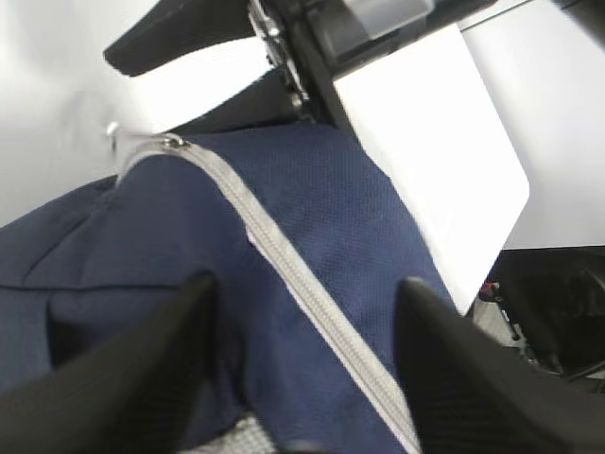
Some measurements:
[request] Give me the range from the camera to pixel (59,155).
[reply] 297 millimeters from the camera.
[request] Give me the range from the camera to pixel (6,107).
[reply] 283 millimeters from the camera.
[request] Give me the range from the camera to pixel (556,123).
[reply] 643 millimeters from the camera.
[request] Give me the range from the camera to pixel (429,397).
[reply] 113 millimeters from the camera.
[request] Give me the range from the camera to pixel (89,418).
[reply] 65 millimeters from the camera.
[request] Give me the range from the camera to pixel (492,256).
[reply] 560 millimeters from the camera.
